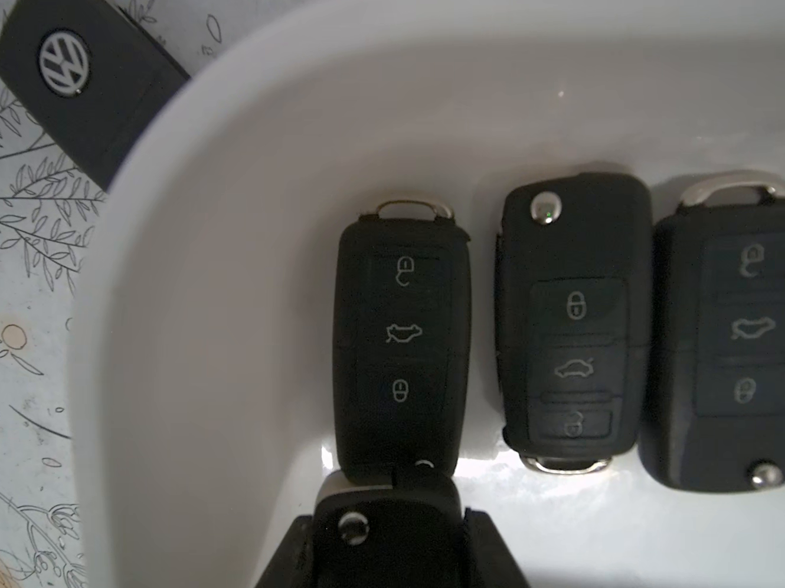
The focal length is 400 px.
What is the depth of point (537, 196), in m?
0.09
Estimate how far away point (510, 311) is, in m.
0.09
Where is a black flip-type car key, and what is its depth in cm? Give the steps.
Location: (399, 357)
Endpoints: (334, 339), (469, 339)
Size in the image = 469 − 334 = 135 px
Actual size ≈ 3.2 cm
Distance from the camera = focal length × actual size / size in the image = 400 × 3.2 / 135 = 9.5 cm
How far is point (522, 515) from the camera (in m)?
0.12
